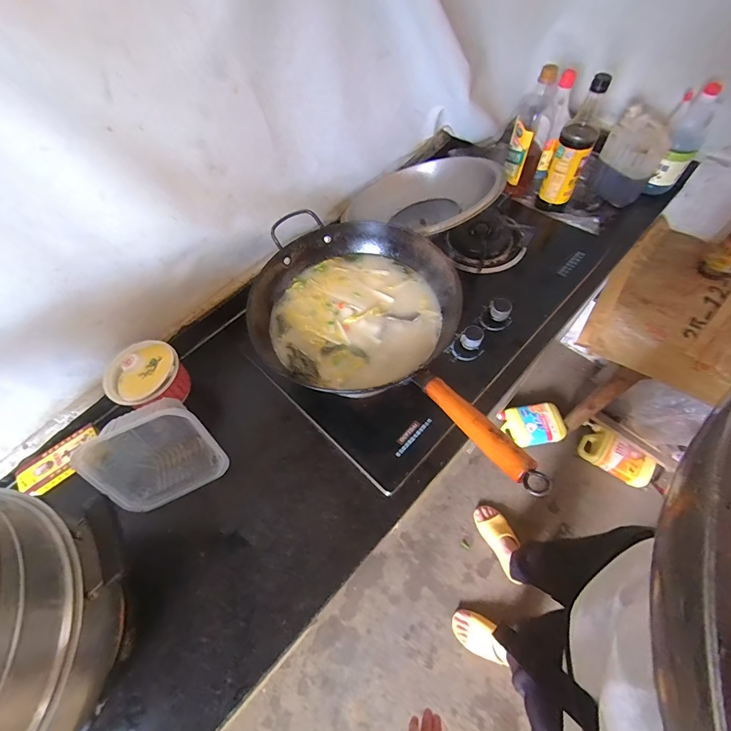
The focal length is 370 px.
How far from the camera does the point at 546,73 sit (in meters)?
0.71

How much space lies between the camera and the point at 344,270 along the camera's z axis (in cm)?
69.2

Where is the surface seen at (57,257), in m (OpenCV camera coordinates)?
(-0.435, -0.152, 0.515)

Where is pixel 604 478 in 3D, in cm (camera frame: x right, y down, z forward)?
(83.8, 39.7, 128.0)

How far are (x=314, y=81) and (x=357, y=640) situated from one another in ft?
4.67

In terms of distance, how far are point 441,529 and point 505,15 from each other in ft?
4.65

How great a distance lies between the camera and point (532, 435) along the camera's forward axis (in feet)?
4.39

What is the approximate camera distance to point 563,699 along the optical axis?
387mm

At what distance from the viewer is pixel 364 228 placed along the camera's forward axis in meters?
0.67

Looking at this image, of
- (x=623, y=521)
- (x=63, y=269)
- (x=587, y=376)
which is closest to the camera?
(x=63, y=269)

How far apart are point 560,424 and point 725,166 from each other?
849 millimetres

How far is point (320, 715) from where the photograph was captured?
105.1 centimetres

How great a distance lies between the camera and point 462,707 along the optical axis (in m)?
1.04

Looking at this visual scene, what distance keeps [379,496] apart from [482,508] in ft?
2.64

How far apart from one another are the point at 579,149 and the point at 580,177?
0.08 m

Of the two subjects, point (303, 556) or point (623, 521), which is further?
point (623, 521)

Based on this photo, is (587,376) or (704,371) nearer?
(704,371)

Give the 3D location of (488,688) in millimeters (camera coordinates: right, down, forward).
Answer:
(354, 929, 1051)

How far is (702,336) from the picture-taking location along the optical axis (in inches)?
32.34

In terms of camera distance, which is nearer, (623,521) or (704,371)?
(704,371)

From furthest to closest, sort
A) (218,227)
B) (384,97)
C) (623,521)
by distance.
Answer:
(623,521) → (384,97) → (218,227)

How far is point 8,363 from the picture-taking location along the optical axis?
550 mm

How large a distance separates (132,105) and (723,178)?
1.18 meters
